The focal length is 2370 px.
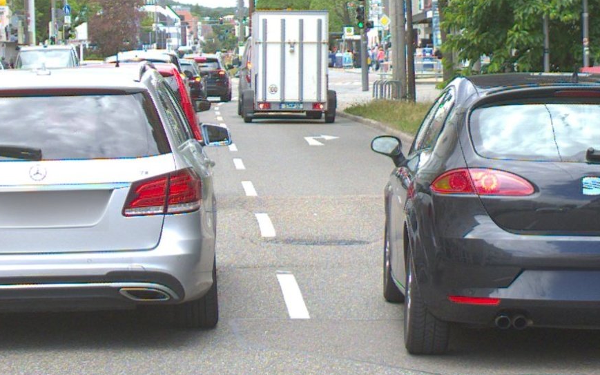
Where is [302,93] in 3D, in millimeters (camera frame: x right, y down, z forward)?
(49, -2058, 52113)

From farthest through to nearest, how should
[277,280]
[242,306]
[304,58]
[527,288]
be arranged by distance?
1. [304,58]
2. [277,280]
3. [242,306]
4. [527,288]

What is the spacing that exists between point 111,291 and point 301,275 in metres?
4.53

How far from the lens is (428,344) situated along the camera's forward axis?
38.3 ft

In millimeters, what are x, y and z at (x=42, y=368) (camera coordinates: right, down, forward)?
(-1275, 892, 11744)

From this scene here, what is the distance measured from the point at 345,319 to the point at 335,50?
38.3 meters

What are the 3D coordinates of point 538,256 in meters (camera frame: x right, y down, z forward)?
(1.13, 0.32, 11.24)

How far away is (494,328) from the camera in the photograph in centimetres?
1131

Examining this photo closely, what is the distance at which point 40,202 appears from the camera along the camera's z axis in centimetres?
1219

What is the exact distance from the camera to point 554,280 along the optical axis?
11139 millimetres

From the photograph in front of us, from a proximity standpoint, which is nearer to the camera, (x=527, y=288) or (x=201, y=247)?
(x=527, y=288)

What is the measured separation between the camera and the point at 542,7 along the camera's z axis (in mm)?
31092

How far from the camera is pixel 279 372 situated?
11569mm

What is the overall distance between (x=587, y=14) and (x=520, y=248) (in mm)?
20031

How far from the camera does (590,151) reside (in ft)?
37.8

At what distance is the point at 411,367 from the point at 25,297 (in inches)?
78.6

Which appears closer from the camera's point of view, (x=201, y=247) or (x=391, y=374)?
(x=391, y=374)

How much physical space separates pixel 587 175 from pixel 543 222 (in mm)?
313

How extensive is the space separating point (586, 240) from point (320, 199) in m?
13.8

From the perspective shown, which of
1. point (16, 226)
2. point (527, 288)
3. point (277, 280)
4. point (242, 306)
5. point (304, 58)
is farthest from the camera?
point (304, 58)

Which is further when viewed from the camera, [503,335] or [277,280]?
[277,280]

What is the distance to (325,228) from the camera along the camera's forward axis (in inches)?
812

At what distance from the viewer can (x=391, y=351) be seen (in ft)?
41.0
